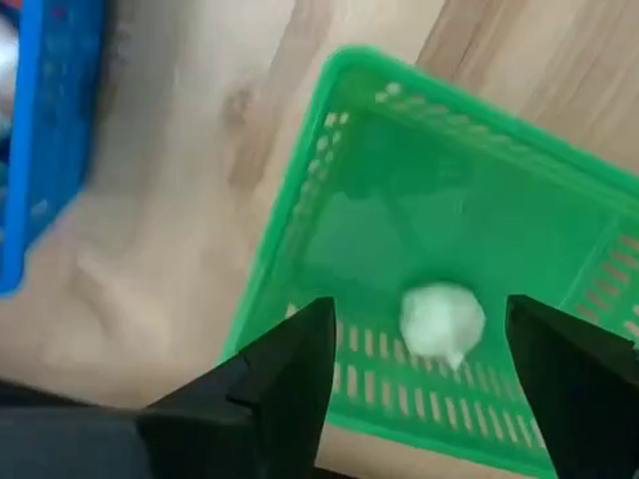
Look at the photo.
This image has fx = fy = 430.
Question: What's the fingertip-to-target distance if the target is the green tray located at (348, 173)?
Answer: Around 3.1 inches.

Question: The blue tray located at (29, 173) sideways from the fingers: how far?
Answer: Left 3.9 inches.

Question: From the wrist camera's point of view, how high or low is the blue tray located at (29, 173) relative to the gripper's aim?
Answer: Up 1.4 inches.

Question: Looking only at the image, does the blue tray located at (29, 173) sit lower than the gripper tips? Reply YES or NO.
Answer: NO.

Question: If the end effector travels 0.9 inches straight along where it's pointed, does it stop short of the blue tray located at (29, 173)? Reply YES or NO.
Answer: NO.

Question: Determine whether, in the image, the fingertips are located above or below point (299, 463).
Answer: Above.

